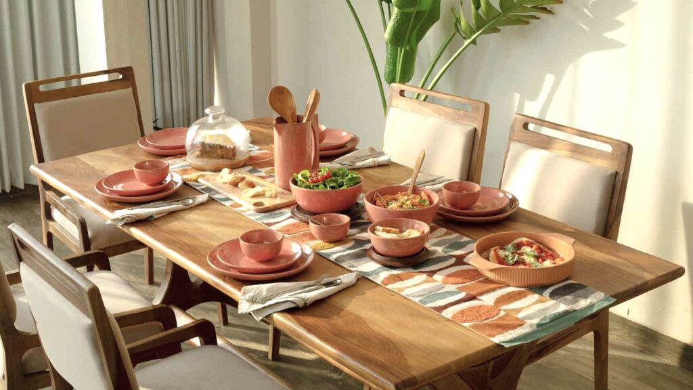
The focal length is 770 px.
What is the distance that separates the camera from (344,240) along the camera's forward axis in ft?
6.11

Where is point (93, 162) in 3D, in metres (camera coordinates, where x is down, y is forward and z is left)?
(-0.11, 2.52, 0.83)

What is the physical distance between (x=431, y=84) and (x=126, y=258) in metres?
1.62

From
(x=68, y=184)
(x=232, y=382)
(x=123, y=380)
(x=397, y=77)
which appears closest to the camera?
(x=123, y=380)

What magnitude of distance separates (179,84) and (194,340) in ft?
10.4

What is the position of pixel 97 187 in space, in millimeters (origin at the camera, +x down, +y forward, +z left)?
(-20, 2199, 714)

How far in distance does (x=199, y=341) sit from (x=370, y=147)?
96 centimetres

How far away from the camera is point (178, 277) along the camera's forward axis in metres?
2.35

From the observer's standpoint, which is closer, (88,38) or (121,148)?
(121,148)

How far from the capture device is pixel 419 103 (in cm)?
277

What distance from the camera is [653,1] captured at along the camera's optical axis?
2686 millimetres

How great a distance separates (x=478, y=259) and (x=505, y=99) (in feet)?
5.83

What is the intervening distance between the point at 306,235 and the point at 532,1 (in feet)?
5.21

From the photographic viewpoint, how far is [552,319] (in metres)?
1.47

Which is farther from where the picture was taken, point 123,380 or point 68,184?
point 68,184

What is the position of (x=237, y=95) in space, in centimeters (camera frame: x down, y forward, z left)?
(-62, 478, 68)

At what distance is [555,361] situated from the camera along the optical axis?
9.08ft

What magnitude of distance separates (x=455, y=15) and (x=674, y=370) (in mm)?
1640

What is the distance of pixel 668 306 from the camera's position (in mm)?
2820

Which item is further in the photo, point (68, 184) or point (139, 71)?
point (139, 71)

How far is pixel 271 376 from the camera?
1796mm

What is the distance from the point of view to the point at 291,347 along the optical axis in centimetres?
281

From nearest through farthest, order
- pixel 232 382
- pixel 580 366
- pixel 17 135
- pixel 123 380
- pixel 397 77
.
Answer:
pixel 123 380, pixel 232 382, pixel 580 366, pixel 397 77, pixel 17 135
